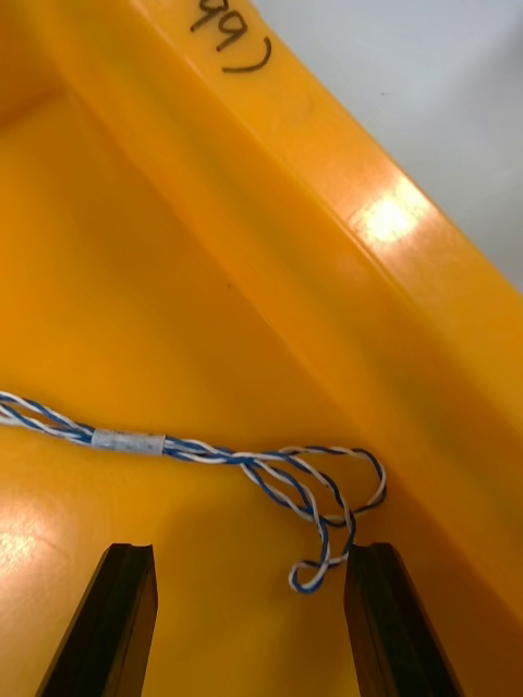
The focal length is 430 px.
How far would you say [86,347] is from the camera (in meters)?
0.127

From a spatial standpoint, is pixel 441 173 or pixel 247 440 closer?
pixel 247 440

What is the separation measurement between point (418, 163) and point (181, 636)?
16.5cm

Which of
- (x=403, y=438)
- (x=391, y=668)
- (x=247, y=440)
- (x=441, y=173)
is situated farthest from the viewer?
(x=441, y=173)

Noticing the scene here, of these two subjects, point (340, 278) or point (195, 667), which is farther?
point (195, 667)

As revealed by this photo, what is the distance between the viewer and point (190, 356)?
0.127 meters

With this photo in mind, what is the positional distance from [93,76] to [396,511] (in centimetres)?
14.8

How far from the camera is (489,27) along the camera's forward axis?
0.534 ft

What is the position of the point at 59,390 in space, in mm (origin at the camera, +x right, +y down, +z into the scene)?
(-56, 12, 124)

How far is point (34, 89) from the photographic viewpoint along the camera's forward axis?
13.9 centimetres

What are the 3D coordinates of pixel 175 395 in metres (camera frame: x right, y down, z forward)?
(-0.022, 0.014, 0.125)

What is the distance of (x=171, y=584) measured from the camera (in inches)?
4.51

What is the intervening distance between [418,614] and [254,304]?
0.284 ft

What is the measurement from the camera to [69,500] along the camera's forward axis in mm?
118

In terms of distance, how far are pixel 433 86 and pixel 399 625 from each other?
17.2cm

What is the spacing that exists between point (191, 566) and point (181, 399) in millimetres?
46

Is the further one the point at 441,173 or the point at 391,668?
the point at 441,173

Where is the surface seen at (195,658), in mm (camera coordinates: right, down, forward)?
(-15, 81, 111)

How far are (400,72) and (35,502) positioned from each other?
0.189 m

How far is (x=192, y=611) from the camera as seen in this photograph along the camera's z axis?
0.372 feet

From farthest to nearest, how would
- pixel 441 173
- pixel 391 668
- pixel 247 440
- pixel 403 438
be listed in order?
pixel 441 173 > pixel 247 440 > pixel 403 438 > pixel 391 668

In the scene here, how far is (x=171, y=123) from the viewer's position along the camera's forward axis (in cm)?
9.4

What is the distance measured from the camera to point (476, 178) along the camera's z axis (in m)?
0.149
